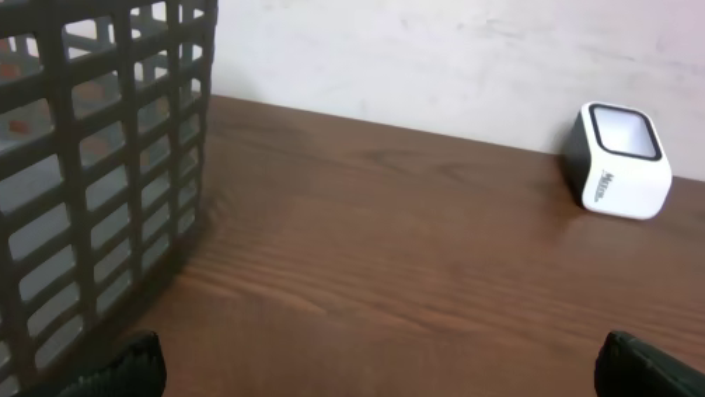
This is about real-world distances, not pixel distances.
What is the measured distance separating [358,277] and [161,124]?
184mm

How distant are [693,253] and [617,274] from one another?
115 millimetres

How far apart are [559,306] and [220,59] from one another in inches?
19.42

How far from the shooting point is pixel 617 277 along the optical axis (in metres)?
0.39

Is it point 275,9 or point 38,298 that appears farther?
point 275,9

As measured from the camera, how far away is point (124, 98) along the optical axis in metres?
0.20

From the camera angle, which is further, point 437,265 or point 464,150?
point 464,150

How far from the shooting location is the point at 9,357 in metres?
0.19

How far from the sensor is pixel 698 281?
40.0 centimetres

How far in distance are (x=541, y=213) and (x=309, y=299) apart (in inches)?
10.69

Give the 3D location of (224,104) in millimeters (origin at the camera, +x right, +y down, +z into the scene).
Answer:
(-165, -122, 600)

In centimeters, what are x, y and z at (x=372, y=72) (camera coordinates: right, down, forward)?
(2.6, -16.0, 57.7)

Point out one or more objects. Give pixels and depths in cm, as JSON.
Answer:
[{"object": "basket", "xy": [67, 152], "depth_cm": 18.2}, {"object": "scanner", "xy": [621, 162], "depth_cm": 45.3}]

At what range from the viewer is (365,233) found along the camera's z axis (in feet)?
1.32

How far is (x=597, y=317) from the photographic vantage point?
0.35 m

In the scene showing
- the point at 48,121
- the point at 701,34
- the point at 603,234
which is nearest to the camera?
the point at 48,121

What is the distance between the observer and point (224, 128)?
541mm

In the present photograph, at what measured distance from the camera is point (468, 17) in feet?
1.72
